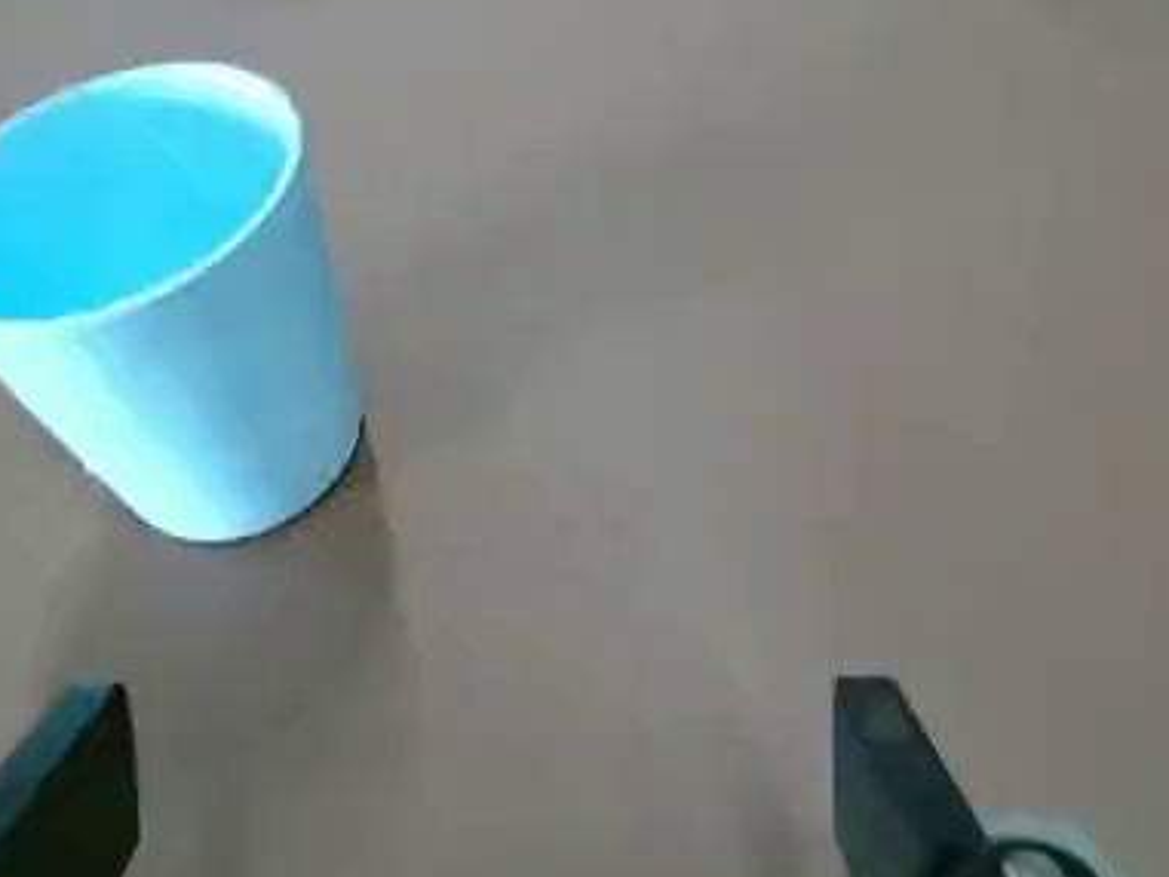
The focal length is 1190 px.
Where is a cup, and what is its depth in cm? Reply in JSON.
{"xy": [121, 249], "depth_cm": 27.0}
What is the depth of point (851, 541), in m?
0.24
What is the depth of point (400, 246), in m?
0.33
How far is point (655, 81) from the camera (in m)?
0.36
